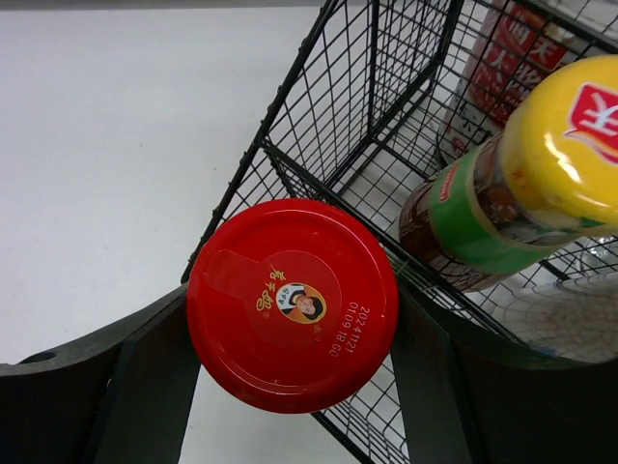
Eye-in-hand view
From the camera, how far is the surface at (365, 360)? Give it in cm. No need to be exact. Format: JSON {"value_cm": 11}
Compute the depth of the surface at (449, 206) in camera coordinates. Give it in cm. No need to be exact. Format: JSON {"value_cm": 11}
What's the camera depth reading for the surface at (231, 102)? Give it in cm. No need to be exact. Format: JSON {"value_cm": 33}
